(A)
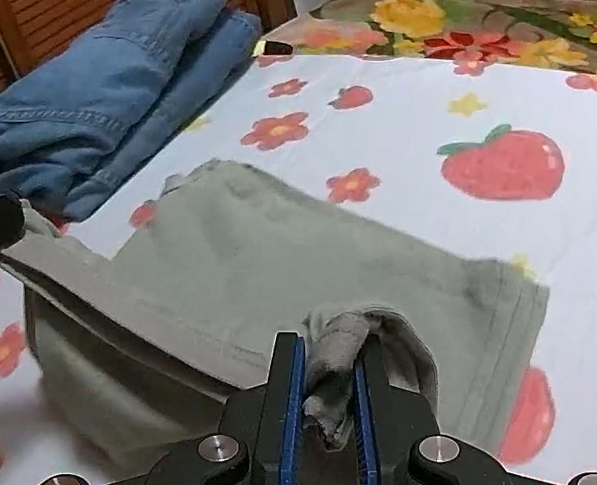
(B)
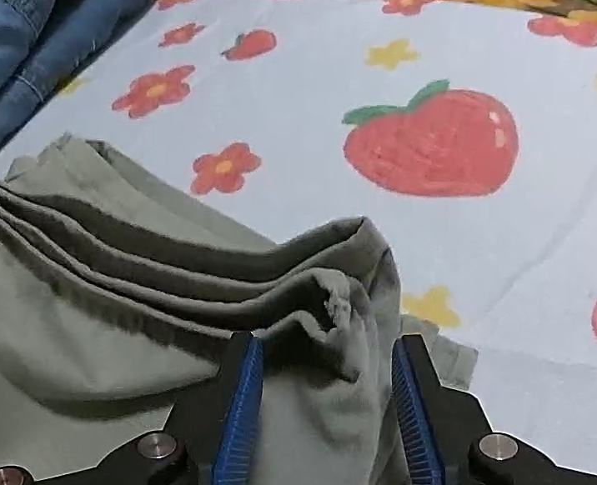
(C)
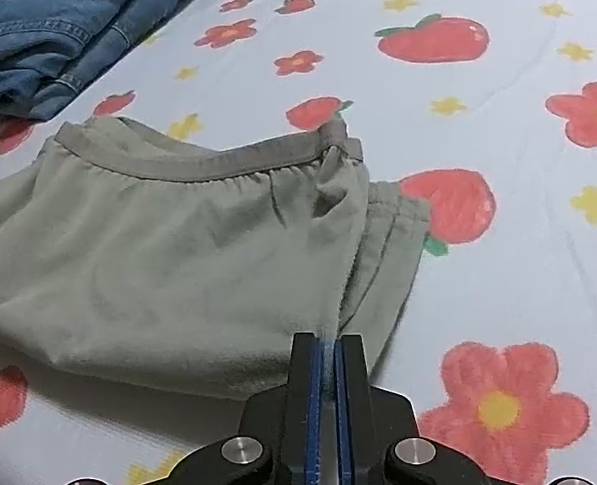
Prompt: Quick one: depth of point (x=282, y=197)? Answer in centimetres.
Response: Approximately 21.1cm.

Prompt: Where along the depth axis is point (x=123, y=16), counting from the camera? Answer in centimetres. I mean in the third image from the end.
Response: It's roughly 44.9cm from the lens.

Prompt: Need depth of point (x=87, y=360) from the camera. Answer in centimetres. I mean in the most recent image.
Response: It's roughly 17.3cm from the lens.

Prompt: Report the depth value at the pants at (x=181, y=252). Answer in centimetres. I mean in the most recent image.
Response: Maybe 20.8cm.

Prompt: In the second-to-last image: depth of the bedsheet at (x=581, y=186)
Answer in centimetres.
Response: 19.1cm.

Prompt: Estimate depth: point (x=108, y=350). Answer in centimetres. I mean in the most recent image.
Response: I'd estimate 17.2cm.

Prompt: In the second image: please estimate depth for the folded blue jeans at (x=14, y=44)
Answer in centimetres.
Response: That's 30.4cm.

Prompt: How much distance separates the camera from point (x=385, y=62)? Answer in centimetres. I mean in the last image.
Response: It's about 32.7cm away.

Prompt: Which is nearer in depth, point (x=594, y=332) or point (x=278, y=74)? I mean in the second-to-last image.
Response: Point (x=594, y=332) is in front.

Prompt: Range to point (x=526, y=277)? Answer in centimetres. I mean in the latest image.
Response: 18.9cm.

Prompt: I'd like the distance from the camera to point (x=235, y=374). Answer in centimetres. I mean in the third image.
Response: That's 15.8cm.

